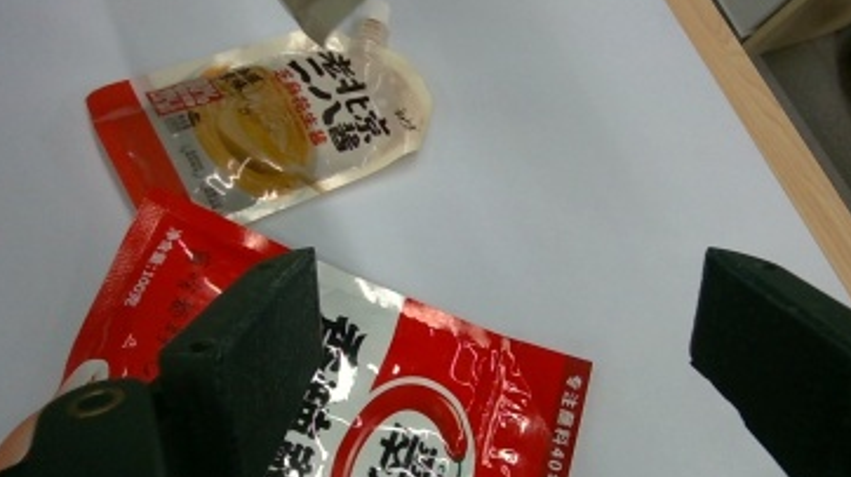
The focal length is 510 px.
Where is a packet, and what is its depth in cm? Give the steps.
Position in the image: (266, 121)
Edge pixels: (119, 171), (420, 79)
Apparent span = sqrt((420 - 119)**2 + (171 - 79)**2) = 315 px
Real span ~ 15.9 cm
Depth = focal length * real span / apparent span = 510 * 15.9 / 315 = 25.7 cm
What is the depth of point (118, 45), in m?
0.26
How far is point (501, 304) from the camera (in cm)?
27.4
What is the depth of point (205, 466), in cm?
6.5
